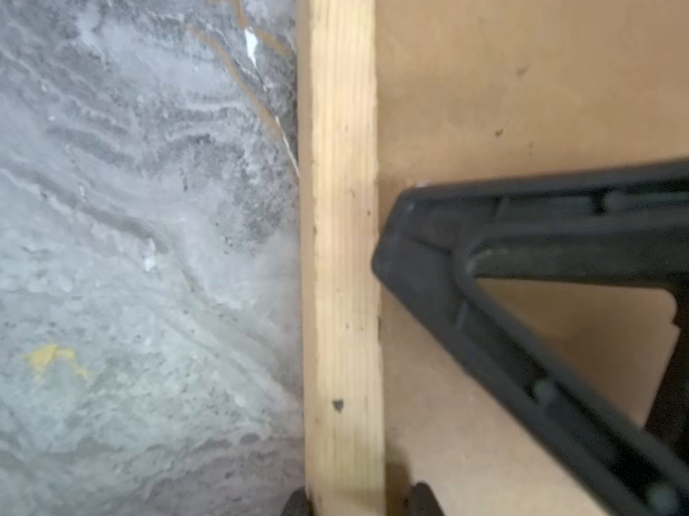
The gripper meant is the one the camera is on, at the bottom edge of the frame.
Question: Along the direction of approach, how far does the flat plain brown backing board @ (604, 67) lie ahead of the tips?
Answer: 0.062 metres from the fingertips.

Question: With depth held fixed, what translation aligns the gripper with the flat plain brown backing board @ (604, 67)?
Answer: Slide 0.070 metres to the right and 0.087 metres up.

